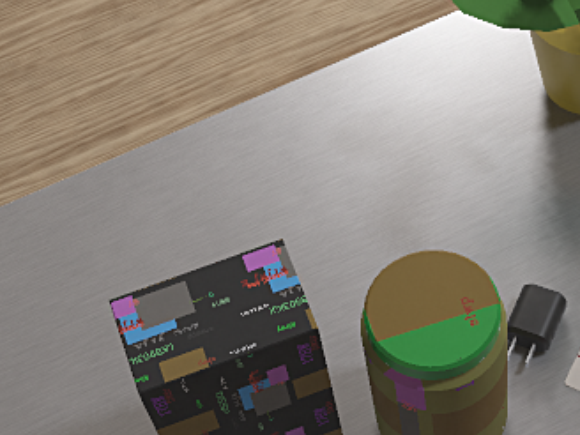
Q: Give me the range from the camera to the point at (517, 317).
A: about 98.7 centimeters
Q: quick q: the plug @ (534, 319) farther from cam than the jar @ (437, 359)?
A: yes
Q: I want to know how far the point at (435, 264) is from the point at (414, 243).
A: about 17.4 centimeters
Q: What depth would a depth sensor at the camera report for the point at (416, 398)?
A: about 87.0 centimeters
